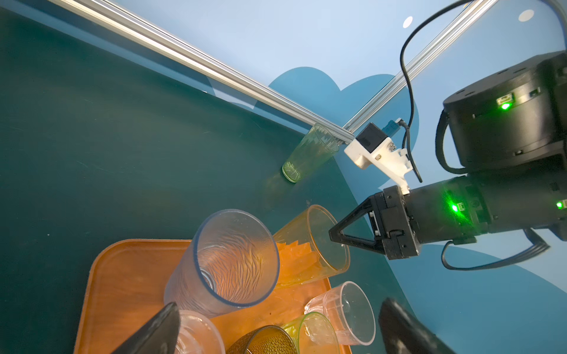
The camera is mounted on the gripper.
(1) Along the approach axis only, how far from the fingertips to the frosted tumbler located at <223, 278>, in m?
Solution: Around 0.124 m to go.
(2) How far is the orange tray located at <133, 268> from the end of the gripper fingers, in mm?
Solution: About 219 mm straight-line.
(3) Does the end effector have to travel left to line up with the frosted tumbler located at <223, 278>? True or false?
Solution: True
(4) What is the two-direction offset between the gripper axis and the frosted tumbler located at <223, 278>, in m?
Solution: Move the gripper 0.070 m left and 0.116 m down.
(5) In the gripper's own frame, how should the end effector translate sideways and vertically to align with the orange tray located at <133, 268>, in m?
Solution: Aligning the claw with the orange tray located at <133, 268> in gripper coordinates takes 0.168 m left and 0.086 m down.
